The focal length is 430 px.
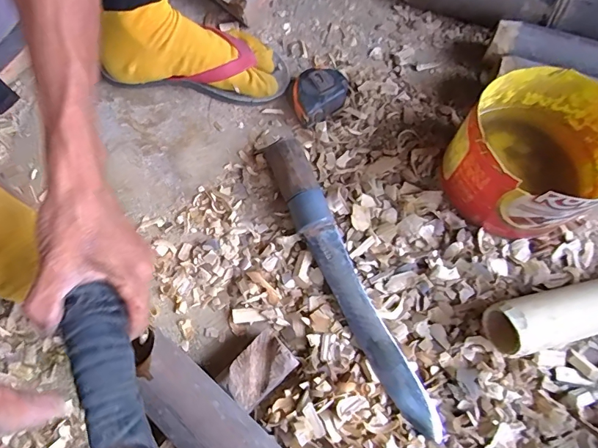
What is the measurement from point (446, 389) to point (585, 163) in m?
0.277

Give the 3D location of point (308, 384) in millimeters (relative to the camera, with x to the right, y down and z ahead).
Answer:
(8, 150, 402)

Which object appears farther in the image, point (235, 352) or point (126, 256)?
point (235, 352)

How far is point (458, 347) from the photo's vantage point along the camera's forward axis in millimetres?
427

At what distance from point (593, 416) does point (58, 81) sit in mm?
521

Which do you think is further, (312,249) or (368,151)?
(368,151)

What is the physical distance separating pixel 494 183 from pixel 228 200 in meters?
0.269

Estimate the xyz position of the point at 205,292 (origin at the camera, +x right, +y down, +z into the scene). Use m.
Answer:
(-0.098, 0.072, 0.445)

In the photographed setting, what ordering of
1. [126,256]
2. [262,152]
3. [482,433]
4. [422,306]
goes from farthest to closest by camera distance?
1. [262,152]
2. [422,306]
3. [482,433]
4. [126,256]

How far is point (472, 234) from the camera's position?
47.0 cm

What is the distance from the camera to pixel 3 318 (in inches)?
16.26

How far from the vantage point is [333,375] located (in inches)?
15.95

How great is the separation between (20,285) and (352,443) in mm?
326

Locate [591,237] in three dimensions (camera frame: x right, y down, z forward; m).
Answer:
(0.306, 0.015, 0.481)

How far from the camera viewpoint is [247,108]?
53.0cm

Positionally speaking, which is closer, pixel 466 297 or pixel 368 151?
pixel 466 297

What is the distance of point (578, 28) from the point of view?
0.518m

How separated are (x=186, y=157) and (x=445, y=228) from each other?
30.2cm

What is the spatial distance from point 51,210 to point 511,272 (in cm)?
42.6

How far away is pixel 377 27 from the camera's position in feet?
1.928

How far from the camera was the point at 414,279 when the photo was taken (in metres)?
0.450

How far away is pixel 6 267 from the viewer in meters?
0.359

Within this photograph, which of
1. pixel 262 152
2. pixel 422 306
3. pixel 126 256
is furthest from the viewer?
pixel 262 152
